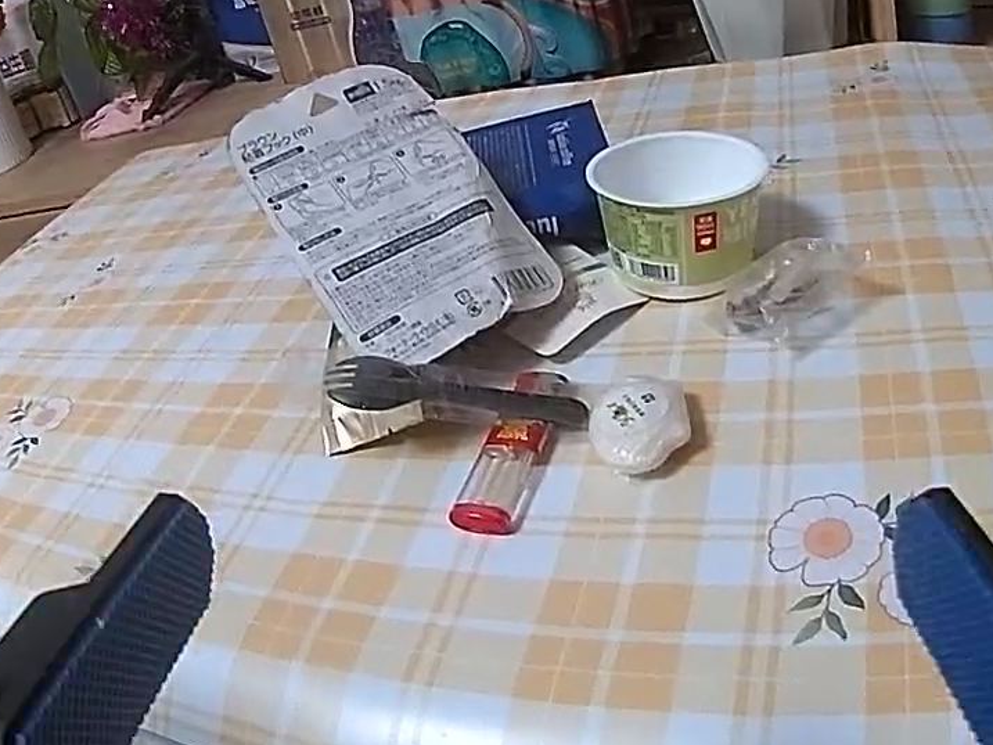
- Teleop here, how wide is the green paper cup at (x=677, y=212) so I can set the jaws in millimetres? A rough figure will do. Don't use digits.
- Seventy-two millimetres.
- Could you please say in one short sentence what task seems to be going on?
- A gripper seems to be about to pick up or clear away the assorted items on the table.
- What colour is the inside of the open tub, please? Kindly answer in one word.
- White
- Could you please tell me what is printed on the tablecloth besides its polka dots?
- The tablecloth actually has a checked pattern rather than polka dots, and flowers are printed on it too.
